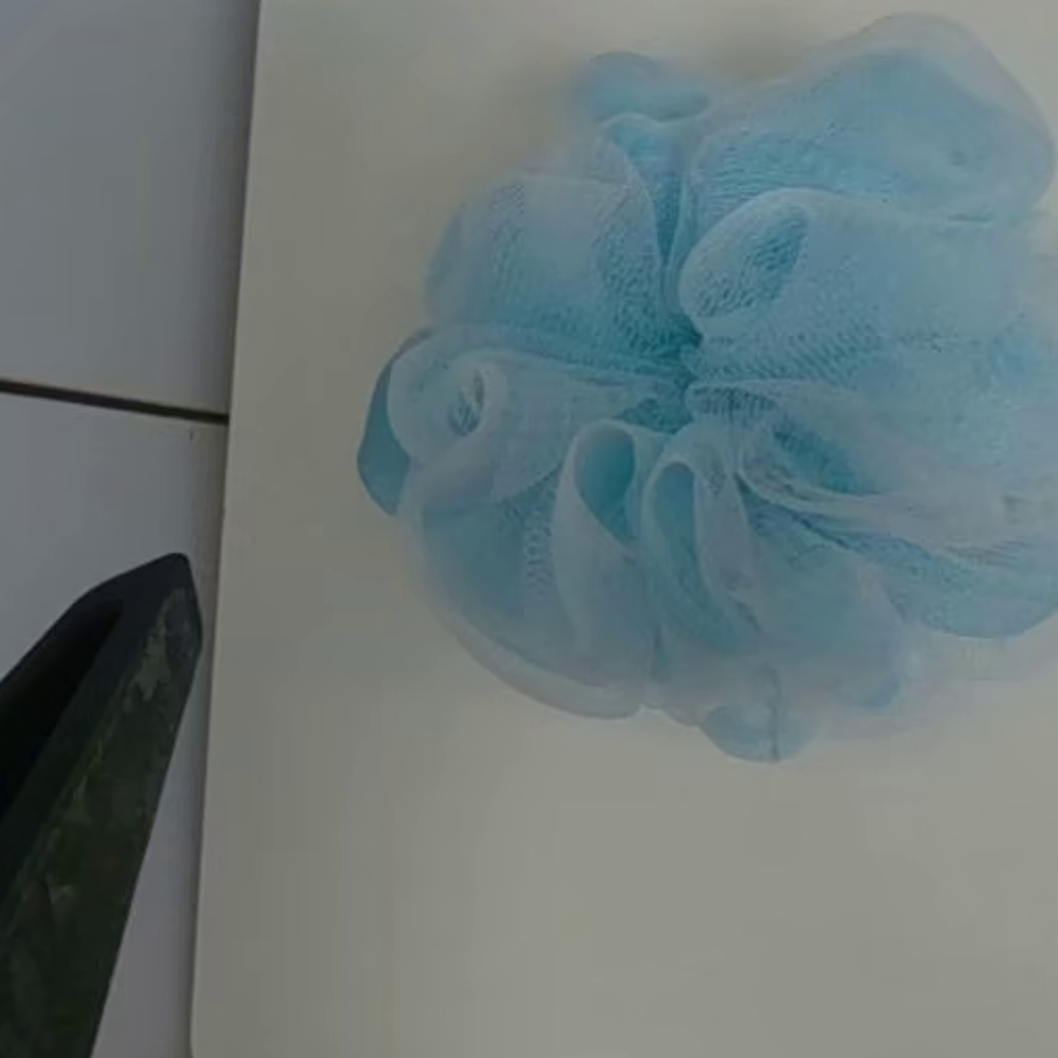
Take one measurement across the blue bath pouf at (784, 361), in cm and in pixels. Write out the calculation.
Real size ≈ 12.0 cm
Edges: (428, 572), (1044, 209)
Size in the image = √((1044 - 428)² + (572 - 209)²) = 715 px
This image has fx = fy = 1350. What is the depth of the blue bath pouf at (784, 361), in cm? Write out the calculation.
Depth = focal length × real size / size in the image = 1350 × 12.0 / 715 = 22.7 cm
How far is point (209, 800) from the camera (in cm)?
37.8
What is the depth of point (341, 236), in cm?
35.7
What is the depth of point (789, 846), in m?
0.321
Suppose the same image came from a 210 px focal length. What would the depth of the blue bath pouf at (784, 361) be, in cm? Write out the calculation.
Depth = focal length × real size / size in the image = 210 × 12.0 / 715 = 3.5 cm
